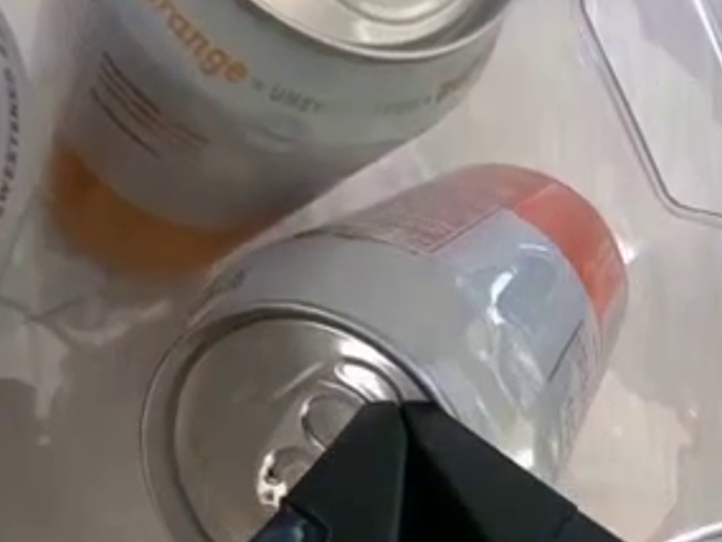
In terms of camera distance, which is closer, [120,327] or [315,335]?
[315,335]

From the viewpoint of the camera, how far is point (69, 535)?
186 millimetres

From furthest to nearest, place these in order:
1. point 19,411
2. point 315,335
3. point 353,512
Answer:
1. point 19,411
2. point 315,335
3. point 353,512

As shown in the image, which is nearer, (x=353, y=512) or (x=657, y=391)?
(x=353, y=512)

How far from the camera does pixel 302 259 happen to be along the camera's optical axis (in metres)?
0.139

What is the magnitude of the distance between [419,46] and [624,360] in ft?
0.567

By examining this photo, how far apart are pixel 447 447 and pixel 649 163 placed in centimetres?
22.9

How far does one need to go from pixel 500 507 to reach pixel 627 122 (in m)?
0.242

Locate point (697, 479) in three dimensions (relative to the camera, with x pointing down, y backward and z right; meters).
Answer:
(0.069, -0.276, 0.111)

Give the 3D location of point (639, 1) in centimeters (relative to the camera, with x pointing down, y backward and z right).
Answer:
(-9.7, -30.5, 9.9)

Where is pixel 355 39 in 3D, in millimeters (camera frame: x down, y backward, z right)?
(-35, -126, -1)

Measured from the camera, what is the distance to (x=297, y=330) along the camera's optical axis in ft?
0.429

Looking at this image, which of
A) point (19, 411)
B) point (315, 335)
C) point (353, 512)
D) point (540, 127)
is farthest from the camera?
point (540, 127)

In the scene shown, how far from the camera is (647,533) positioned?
0.263m

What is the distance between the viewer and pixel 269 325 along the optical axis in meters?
0.132

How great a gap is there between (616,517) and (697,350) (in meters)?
0.067

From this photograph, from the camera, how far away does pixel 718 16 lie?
0.323m

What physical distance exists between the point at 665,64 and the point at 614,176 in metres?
0.053

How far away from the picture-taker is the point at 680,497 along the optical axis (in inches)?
10.70

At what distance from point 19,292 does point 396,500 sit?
5.68 inches

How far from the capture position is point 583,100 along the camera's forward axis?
0.284 m

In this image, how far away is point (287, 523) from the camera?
7.0 centimetres

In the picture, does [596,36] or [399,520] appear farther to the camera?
[596,36]
